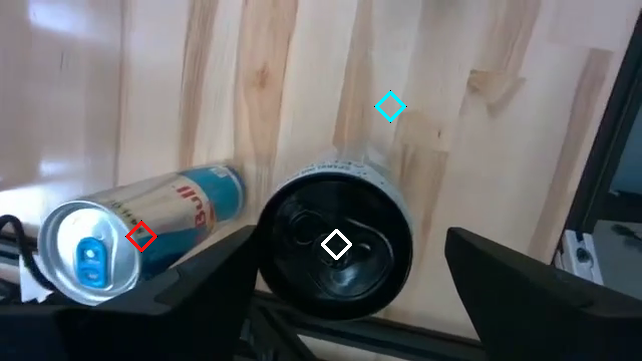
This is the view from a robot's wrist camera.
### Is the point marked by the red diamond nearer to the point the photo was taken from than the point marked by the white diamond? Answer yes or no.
No

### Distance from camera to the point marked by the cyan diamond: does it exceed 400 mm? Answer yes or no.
No

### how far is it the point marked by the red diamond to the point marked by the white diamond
About 97 mm

